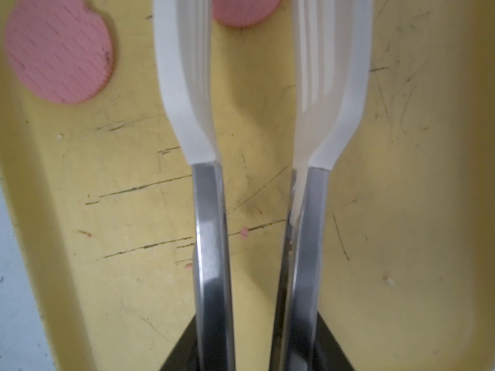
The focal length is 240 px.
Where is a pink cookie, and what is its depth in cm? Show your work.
Location: (58, 39)
Opposite edges: (23, 83), (91, 11)
Span in pixels = sqrt((91 - 23)^2 + (83 - 11)^2) = 99 px
Physical span: about 4.2 cm
Depth = focal length * physical span / span in pixels = 240 * 4.2 / 99 = 10.2 cm
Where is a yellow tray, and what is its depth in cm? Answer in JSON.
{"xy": [95, 171], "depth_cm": 11.2}
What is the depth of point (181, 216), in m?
0.116
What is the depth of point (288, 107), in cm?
11.1
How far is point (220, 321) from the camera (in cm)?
6.7
